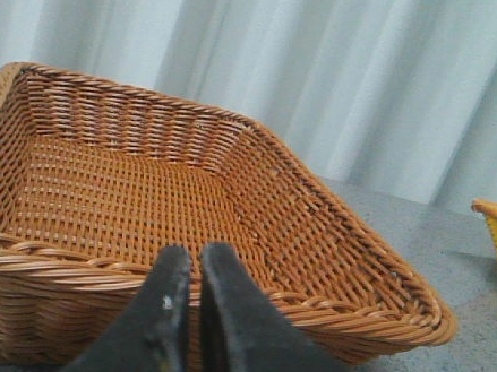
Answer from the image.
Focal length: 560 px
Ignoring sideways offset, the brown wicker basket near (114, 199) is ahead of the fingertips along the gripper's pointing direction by 26.3 cm.
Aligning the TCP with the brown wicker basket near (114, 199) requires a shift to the left.
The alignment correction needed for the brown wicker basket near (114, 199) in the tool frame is 5.3 cm left and 9.8 cm down.
